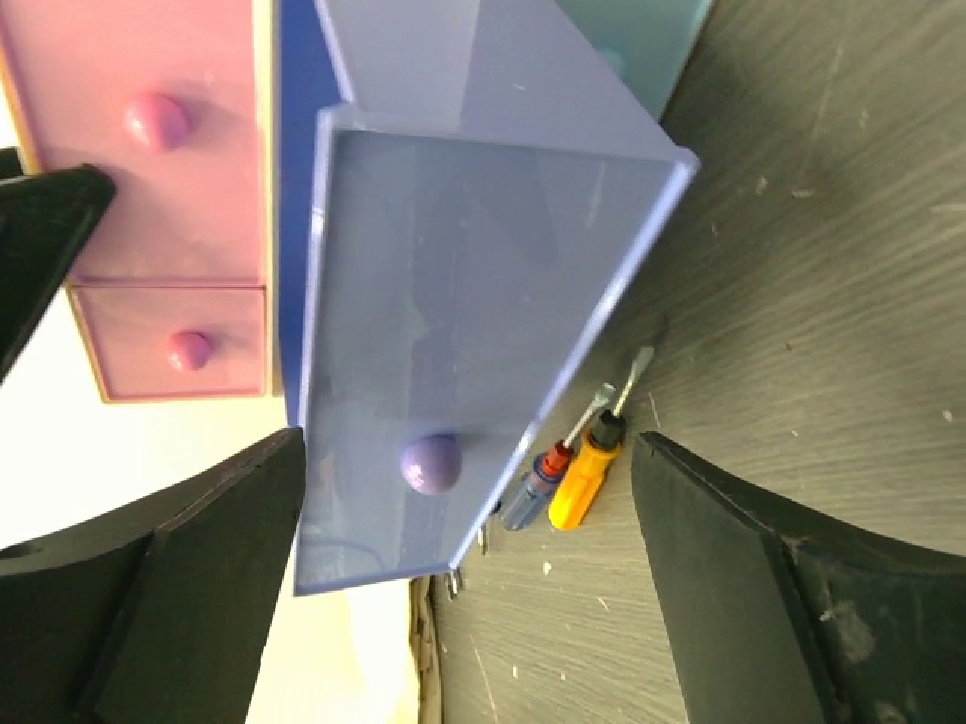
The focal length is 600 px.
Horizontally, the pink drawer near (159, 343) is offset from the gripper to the left.
